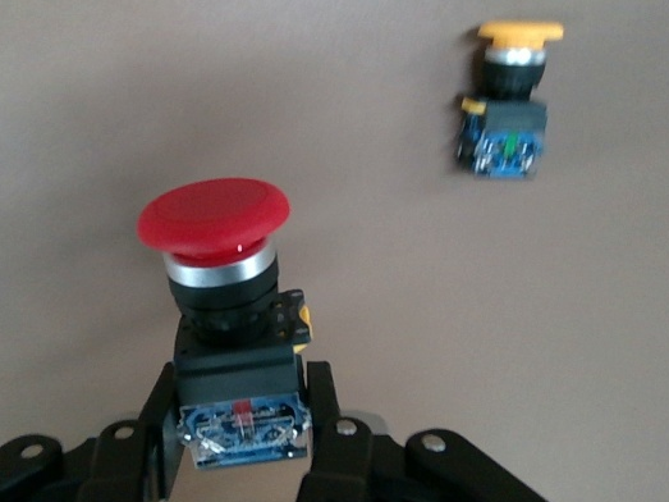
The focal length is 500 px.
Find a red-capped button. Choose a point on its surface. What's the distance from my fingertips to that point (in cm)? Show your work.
Where the fingertips would meet: at (246, 387), depth ~ 16.4 cm
Red-capped button: at (209, 223), depth ~ 11.9 cm
Ahead = object depth - fingertip depth = 11.9 - 16.4 = -4.5 cm
Right of the fingertips ~ -0.6 cm
Down from the fingertips ~ -5.6 cm
Total distance = sqrt(ahead**2 + right**2 + down**2) = sqrt((-4.5)**2 + (-0.6)**2 + (-5.6)**2) = 7.2 cm
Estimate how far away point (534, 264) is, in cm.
30.9
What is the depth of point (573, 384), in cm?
34.1
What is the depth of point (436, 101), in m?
0.27
